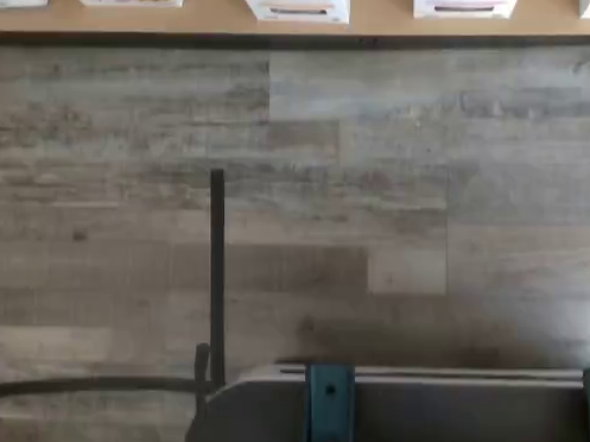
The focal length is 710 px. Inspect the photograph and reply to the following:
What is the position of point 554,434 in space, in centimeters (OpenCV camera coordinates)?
(22.1, 18.1, 60.0)

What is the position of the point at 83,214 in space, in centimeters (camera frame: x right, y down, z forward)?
(-29.5, -0.9, 102.5)

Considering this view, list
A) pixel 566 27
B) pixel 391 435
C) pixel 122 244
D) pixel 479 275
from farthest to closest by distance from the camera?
pixel 122 244 → pixel 479 275 → pixel 566 27 → pixel 391 435

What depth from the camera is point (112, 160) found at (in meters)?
1.022

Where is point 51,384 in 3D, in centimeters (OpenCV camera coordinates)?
(-33.6, 22.6, 102.0)

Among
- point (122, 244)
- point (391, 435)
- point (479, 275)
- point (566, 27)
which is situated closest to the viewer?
point (391, 435)

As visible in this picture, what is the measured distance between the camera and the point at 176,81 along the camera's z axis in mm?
1015

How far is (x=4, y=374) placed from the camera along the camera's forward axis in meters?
1.032

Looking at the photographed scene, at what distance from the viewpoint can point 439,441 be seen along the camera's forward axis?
615 millimetres

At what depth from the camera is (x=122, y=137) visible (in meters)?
1.022

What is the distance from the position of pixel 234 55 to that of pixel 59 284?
0.401 meters

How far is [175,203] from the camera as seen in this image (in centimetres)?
100.5

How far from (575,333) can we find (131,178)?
63.3cm

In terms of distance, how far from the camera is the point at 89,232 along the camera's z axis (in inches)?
40.24

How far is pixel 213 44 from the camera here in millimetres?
1006

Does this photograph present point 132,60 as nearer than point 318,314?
No

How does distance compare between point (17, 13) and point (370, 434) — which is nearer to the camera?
point (370, 434)

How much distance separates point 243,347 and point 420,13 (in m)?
0.493

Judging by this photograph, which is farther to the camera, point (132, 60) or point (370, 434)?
point (132, 60)

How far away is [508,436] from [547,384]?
2.22 inches

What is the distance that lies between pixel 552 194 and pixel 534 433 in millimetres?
409

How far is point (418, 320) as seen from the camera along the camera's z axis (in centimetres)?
94.2

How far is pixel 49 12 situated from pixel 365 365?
62.4 centimetres
